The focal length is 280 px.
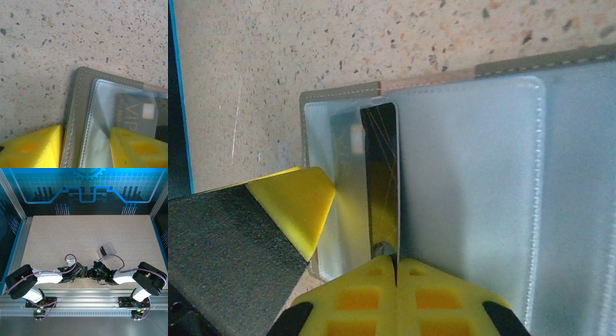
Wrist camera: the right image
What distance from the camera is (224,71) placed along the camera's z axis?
27.0cm

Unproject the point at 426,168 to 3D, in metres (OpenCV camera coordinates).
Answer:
(0.010, -0.001, 0.082)

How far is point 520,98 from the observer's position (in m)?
0.06

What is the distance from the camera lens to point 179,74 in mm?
530

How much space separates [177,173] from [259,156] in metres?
0.47

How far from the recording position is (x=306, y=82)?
0.15 m

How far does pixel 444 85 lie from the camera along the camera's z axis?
3.00 inches

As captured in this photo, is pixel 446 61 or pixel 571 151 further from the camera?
pixel 446 61

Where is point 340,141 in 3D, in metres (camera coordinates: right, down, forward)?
(-0.023, -0.013, 0.121)

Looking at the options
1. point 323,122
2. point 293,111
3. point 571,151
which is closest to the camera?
point 571,151

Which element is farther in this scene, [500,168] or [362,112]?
[362,112]

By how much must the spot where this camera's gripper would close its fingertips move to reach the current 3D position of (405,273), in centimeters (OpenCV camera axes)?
(0.2, -0.5, -1.5)

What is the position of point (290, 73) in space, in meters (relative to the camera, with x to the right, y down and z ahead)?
(-0.064, -0.060, 0.169)

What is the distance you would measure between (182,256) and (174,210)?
0.01 metres

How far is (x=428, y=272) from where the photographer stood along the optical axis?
7.9cm

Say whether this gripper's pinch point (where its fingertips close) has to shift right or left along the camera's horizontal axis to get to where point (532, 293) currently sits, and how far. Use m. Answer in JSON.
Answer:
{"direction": "right", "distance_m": 0.034}

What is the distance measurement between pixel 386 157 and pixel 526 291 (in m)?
0.06

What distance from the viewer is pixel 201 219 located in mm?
84

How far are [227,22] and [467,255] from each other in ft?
0.96

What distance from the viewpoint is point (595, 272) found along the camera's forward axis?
61mm

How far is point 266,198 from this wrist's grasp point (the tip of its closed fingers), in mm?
51

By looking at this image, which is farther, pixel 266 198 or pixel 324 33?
pixel 324 33

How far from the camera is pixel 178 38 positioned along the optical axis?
0.44 meters

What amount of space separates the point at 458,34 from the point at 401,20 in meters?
0.03

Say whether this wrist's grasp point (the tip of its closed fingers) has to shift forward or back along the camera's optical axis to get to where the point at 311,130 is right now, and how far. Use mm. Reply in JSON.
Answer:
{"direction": "forward", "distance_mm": 53}

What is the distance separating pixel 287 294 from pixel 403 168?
0.194 feet

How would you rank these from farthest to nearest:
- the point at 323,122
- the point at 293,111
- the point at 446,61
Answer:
the point at 293,111 > the point at 323,122 > the point at 446,61
